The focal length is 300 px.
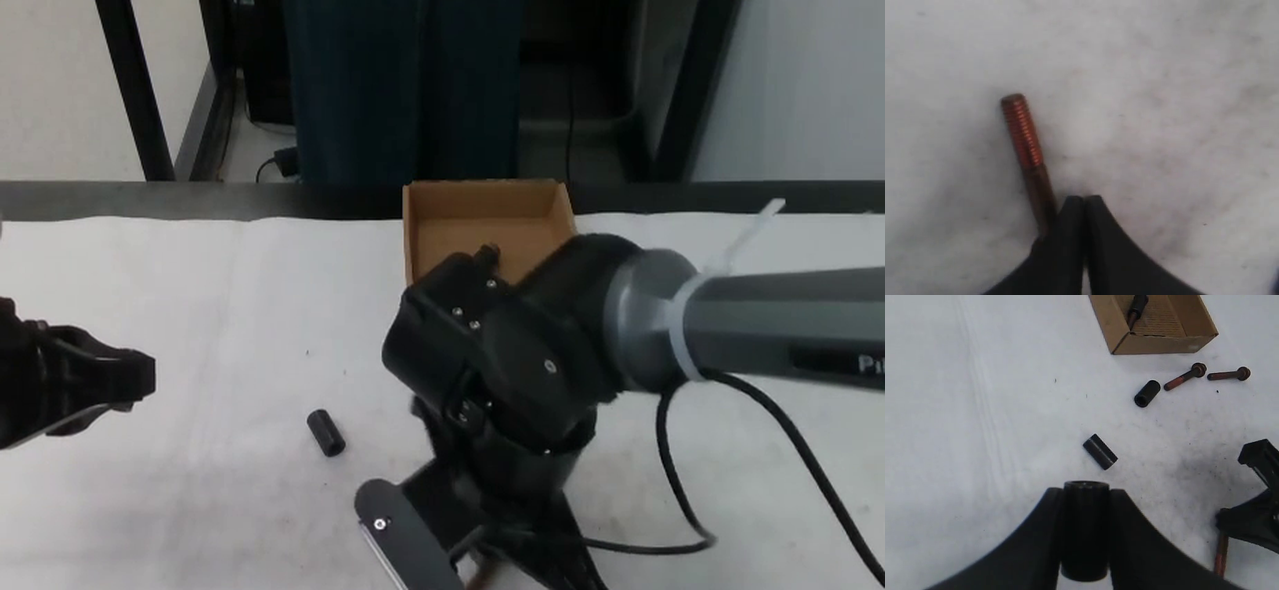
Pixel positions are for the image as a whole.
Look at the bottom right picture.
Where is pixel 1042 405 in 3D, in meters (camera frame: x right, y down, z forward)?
(-0.040, -0.023, 0.302)

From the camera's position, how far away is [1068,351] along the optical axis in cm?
34.6

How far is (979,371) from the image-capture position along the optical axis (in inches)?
11.46

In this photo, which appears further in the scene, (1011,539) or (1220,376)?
(1220,376)

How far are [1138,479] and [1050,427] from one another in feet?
0.34

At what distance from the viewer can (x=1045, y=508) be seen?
0.10 meters

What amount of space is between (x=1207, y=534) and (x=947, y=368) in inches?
11.94

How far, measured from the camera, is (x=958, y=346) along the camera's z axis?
29.3 cm

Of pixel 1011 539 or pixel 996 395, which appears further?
pixel 996 395

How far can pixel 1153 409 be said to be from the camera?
1.186 feet

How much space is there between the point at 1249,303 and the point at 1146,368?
333mm

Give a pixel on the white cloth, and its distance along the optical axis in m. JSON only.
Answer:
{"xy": [977, 449], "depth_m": 0.260}

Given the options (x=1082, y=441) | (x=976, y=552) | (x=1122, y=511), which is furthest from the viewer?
(x=1082, y=441)

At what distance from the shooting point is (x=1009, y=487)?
0.840 ft

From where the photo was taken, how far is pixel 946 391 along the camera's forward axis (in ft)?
0.88

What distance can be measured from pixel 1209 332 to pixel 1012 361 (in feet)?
0.89

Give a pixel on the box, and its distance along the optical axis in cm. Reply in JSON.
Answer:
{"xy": [1168, 342], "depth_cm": 38.2}

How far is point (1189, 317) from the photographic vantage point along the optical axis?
0.44 meters

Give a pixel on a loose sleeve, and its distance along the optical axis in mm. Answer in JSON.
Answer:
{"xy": [1101, 452], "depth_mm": 289}

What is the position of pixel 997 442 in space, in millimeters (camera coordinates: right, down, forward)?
(-75, 11, 269)
